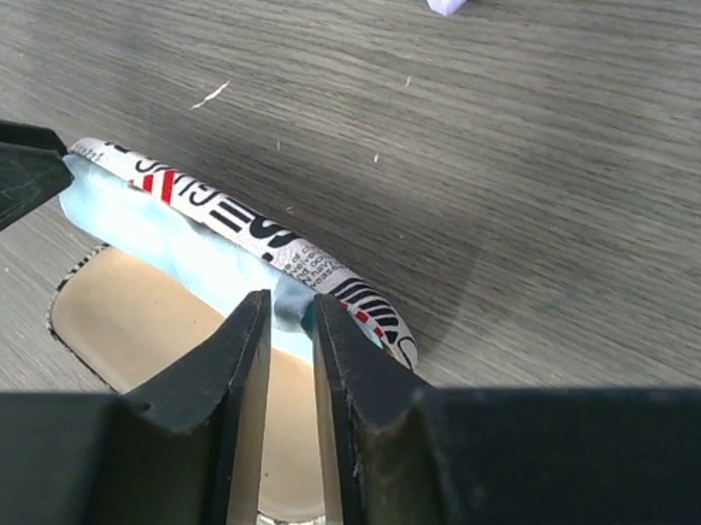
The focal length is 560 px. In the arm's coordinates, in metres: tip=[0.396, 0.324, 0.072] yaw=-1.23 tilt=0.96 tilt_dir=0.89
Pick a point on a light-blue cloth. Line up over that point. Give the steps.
Light-blue cloth: pixel (115, 212)
Spot straight below the gripper: (295, 304)
Offset right in the image ≈ -0.083 m
Offset up in the image ≈ 0.022 m
Image right, in the arm's axes = (cos(yaw), sin(yaw)) = (cos(-1.23), sin(-1.23)) = (0.334, -0.942)
Image up, in the arm's axes = (-sin(yaw), cos(yaw)) = (0.942, 0.334)
Move = offset right × image right + offset up × image up = -0.083 × (0.334, -0.942) + 0.022 × (0.942, 0.334) = (-0.007, 0.086) m
Goal = tip + move = (0.396, 0.324) + (-0.007, 0.086) = (0.389, 0.410) m
Distance to move = √((-0.007)² + 0.086²) = 0.086 m
Lined up before the move (within 0.02 m)? 0.086 ≥ 0.02, so no
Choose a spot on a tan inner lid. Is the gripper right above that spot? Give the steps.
Tan inner lid: pixel (125, 317)
Spot straight below the gripper: (295, 304)
Offset right in the image ≈ -0.111 m
Offset up in the image ≈ -0.024 m
Image right, in the arm's axes = (cos(yaw), sin(yaw)) = (cos(-1.23), sin(-1.23)) = (0.334, -0.942)
Image up, in the arm's axes = (-sin(yaw), cos(yaw)) = (0.942, 0.334)
Move = offset right × image right + offset up × image up = -0.111 × (0.334, -0.942) + (-0.024) × (0.942, 0.334) = (-0.060, 0.097) m
Goal = tip + move = (0.396, 0.324) + (-0.060, 0.097) = (0.336, 0.421) m
Distance to move = √((-0.060)² + 0.097²) = 0.114 m
Lined up (within 0.02 m)? 0.114 ≥ 0.02, so no
